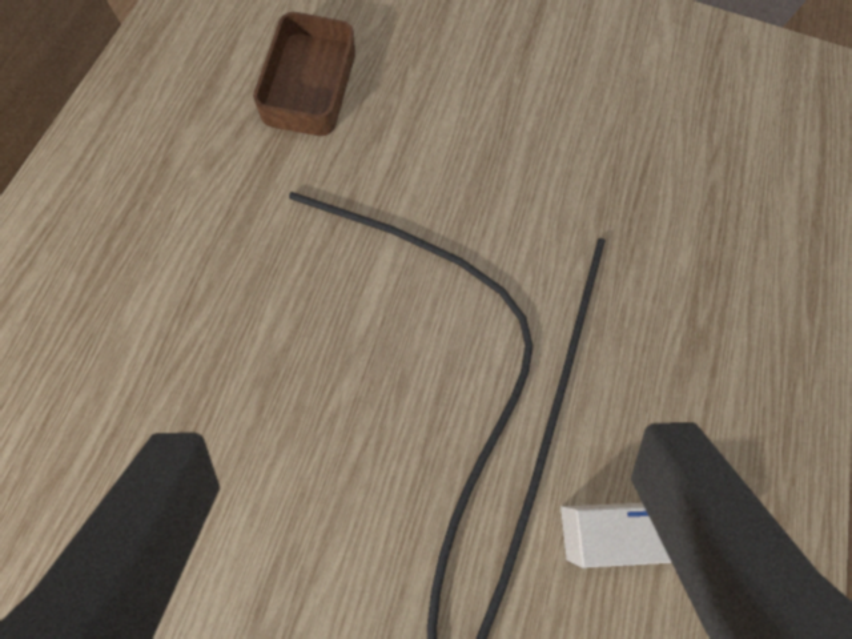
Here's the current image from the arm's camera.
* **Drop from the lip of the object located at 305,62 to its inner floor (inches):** 0.6 in
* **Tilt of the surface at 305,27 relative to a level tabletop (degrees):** 89°
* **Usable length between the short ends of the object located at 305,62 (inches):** 3.0 in
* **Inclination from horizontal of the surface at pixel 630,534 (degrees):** 0°
